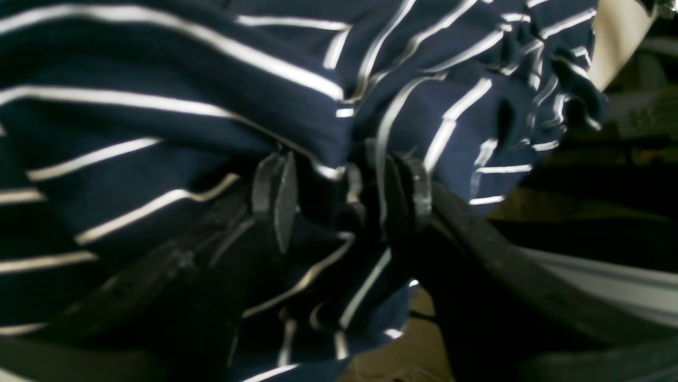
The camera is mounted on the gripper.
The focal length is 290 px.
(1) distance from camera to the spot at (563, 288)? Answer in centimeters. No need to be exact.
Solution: 6 cm
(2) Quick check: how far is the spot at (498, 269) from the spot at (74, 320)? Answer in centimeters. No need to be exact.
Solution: 8 cm
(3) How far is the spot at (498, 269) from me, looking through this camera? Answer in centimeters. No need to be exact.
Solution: 6 cm
